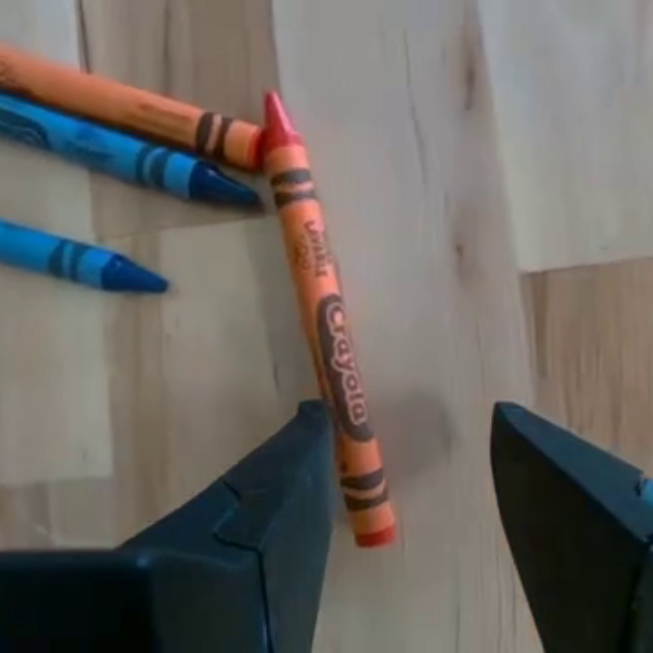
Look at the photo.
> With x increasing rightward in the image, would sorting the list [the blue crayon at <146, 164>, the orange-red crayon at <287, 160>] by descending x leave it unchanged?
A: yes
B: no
B
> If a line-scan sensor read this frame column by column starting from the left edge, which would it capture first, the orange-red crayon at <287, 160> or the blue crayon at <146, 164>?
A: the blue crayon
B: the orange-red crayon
A
